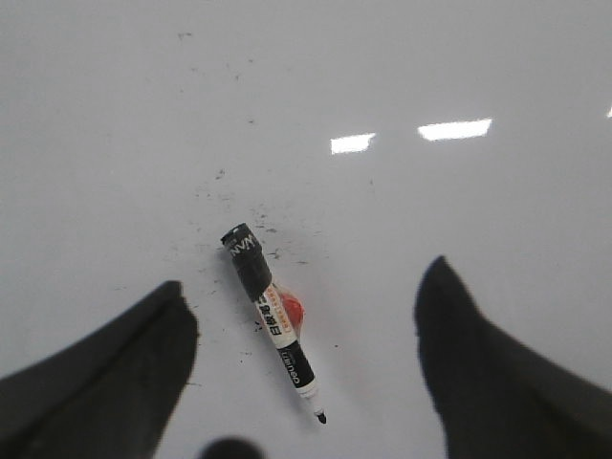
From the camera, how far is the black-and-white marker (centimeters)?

29.7 centimeters

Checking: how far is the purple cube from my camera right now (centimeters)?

I can't tell, because I don't see any purple cube.

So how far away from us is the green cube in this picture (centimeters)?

There isn't a green cube in this view.

